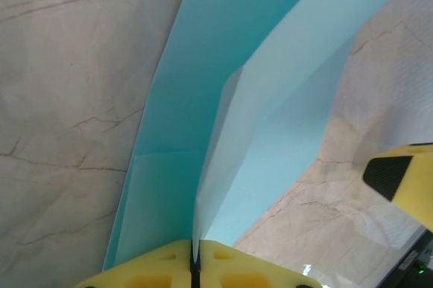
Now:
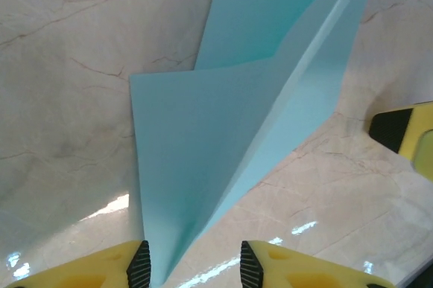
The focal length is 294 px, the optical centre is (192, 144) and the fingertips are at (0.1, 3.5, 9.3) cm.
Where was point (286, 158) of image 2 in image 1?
[258, 220]
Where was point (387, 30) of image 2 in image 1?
[374, 64]
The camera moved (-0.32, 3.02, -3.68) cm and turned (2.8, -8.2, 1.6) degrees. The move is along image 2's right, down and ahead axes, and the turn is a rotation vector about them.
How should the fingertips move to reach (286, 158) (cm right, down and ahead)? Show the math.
In image 1: (258, 220)
Lens distortion: small
With the camera's turn undone = (258, 220) rotated by (-2.8, 8.2, -1.6) degrees = (308, 237)
Shift in y = 237 − 158 = 79 px
Pixels from centre = 237 − 144 = 93 px
Depth = (focal length × move down − pixels from centre × move ahead) / shift = (294 × 3.02 − 93 × (-3.68)) / 79 = (887.88 − (-342.24)) / 79 = 1230.12 / 79 = 15.6 cm
Right of the camera = (x − centre x) × depth / focal length = (286 − 192) × 15.6 / 294 = 5.0 cm
Down from the camera = (y − centre y) × depth / focal length = (158 − 144) × 15.6 / 294 = 0.7 cm
From the fingertips = (right, down, depth) − fingertips = (5.0, 0.7, 15.6) − (0.1, 3.5, 9.3) = (4.9, -2.8, 6.3) cm
Between the fingers? no
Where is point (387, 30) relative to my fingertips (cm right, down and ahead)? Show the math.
In image 1: (374, 64)
Lens distortion: small
With the camera's turn undone = (374, 64) rotated by (-2.8, 8.2, -1.6) degrees = (433, 65)
Shift in x = 433 − 387 = 46 px
Pixels from centre = 433 − 192 = 241 px
Depth = (focal length × move right − pixels from centre × move ahead) / shift = (294 × (-0.32) − 241 × (-3.68)) / 46 = (-94.08 − (-886.88)) / 46 = 792.8 / 46 = 17.2 cm
Right of the camera ≈ 11.6 cm
Down from the camera ≈ -6.8 cm
From the fingertips = (right, down, depth) − fingertips = (11.6, -6.8, 17.2) − (0.1, 3.5, 9.3) = (11.5, -10.3, 7.9) cm
Between the fingers? no
